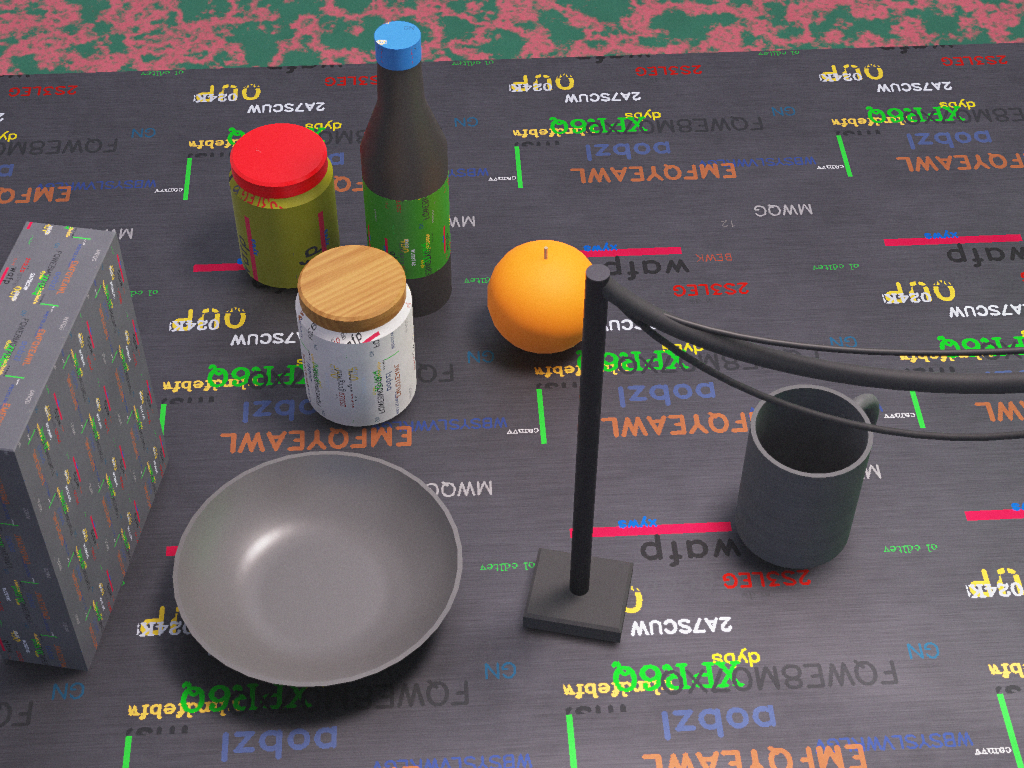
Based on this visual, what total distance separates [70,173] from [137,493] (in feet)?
1.203

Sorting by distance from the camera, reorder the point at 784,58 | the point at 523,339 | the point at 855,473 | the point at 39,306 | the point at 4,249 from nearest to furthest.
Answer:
the point at 39,306 < the point at 855,473 < the point at 523,339 < the point at 4,249 < the point at 784,58

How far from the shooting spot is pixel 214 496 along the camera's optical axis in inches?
42.73

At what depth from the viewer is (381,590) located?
42.35 inches

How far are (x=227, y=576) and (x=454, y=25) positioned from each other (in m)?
1.570

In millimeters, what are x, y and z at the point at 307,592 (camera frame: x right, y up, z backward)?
(-130, -133, -1074)

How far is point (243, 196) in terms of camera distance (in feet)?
3.940

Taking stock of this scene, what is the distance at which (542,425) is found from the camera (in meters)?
1.174

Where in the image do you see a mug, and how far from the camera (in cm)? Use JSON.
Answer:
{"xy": [797, 501], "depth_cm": 104.3}

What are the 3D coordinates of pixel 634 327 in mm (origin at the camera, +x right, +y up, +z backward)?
(90, 41, -1237)

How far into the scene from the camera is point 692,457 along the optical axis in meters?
1.155

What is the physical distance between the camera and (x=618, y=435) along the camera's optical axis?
3.832 ft

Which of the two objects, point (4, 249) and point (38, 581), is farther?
point (4, 249)

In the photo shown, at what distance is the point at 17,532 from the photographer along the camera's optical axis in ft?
3.074

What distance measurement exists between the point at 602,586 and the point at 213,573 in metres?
0.246

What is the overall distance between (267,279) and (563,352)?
0.227 m

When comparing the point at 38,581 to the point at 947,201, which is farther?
the point at 947,201

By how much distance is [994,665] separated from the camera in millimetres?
1045

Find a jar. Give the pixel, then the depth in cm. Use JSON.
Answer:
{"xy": [356, 335], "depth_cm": 110.3}
